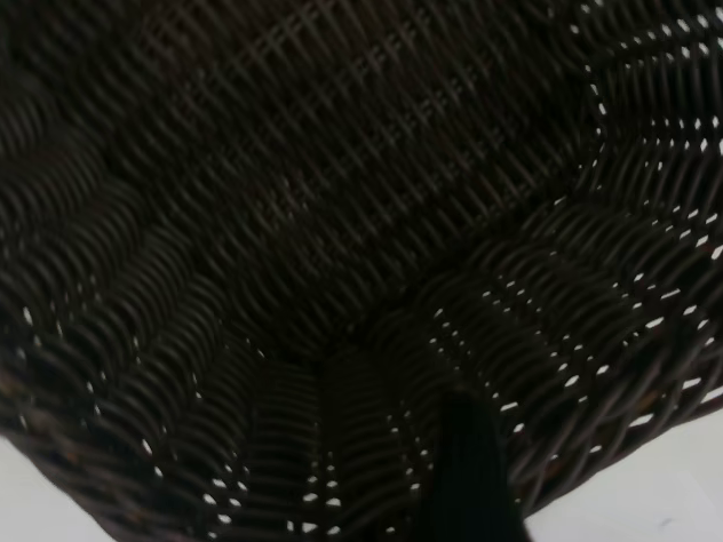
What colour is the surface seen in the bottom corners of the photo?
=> White or pale grey
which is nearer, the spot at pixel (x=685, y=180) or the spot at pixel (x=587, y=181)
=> The spot at pixel (x=685, y=180) is the nearer one.
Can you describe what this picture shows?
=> It is a dim close-up looking into an empty-looking woven basket, with a pale surface visible at the bottom corners and a dark, blurry shape at the bottom edge.
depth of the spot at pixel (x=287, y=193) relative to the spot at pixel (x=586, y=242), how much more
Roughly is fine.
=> Around 0.03 meters deeper.
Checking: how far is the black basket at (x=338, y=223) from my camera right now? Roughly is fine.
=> Looks like 0.24 meters.
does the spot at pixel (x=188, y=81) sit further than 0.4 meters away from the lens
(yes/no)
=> no
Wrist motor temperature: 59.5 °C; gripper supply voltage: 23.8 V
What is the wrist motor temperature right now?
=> The wrist motor temperature is 59.5 °C.
